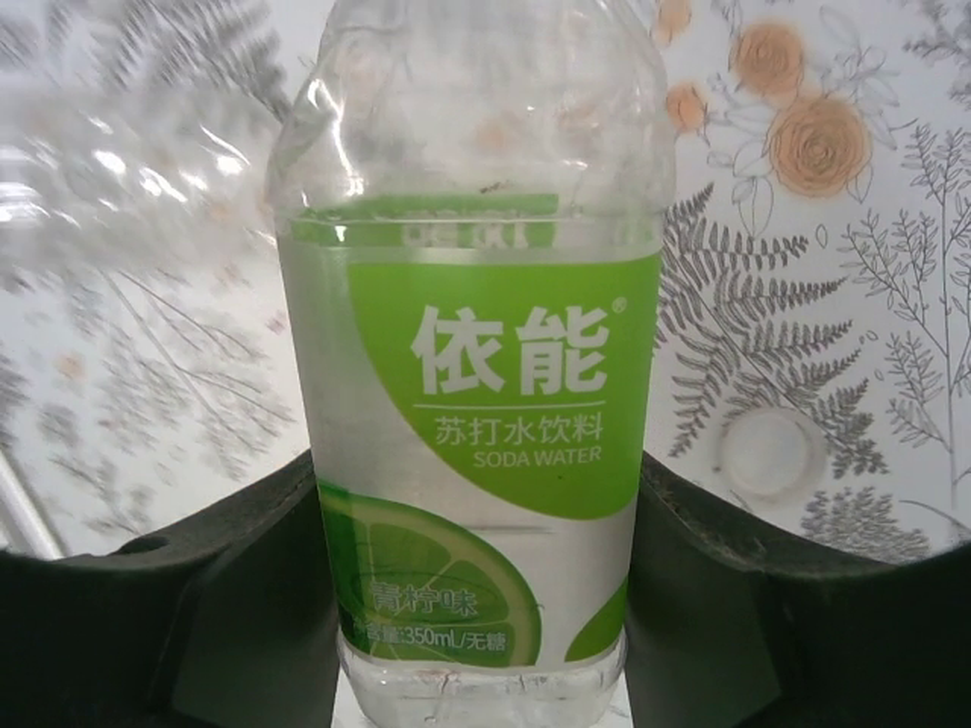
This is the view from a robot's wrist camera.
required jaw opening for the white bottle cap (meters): 0.044
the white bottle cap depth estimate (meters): 0.251
